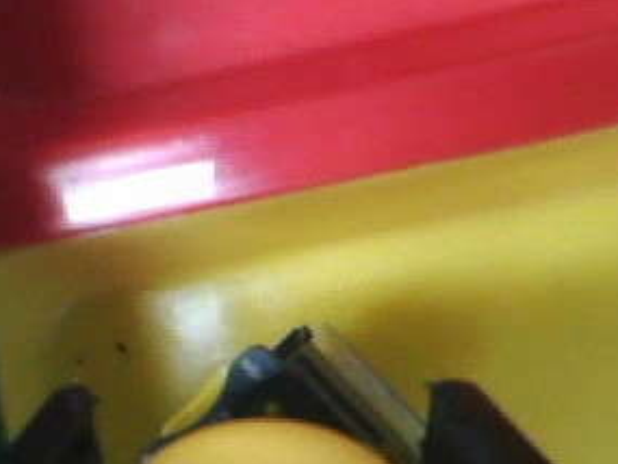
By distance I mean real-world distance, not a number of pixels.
Tell me the distance between the point at (369, 187) and the point at (599, 334).
Answer: I'd say 0.049 metres.
what is distance of the point at (369, 187) to the camera
Answer: I'd say 0.183 metres.
Estimate the distance from the camera to the point at (599, 334).
Answer: Depth: 0.193 metres.
Find the distance between the point at (456, 324) and the camera.
Answer: Somewhere near 0.193 metres.
Which has the lower depth value, the point at (387, 341) or the point at (562, 55)?
Answer: The point at (562, 55) is in front.
How far is the point at (135, 308) from where the picture was taken?
Answer: Somewhere near 0.191 metres.
